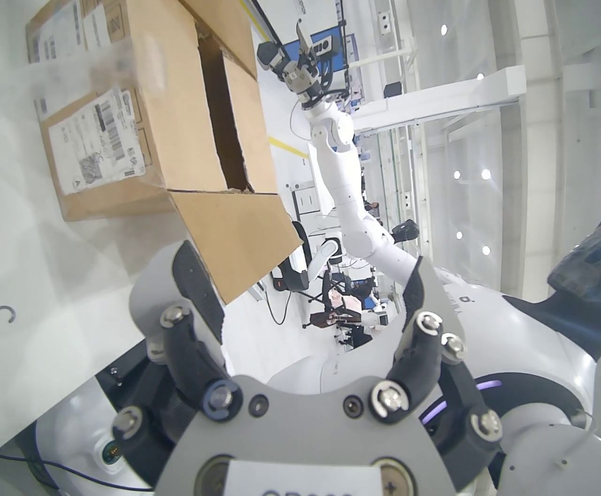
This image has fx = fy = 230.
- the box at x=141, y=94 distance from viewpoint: 18cm.
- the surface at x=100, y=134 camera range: 20cm.
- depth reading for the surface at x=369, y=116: 559cm.
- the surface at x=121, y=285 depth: 30cm.
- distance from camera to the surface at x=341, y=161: 55cm.
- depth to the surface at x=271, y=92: 306cm.
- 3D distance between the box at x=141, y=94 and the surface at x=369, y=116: 652cm.
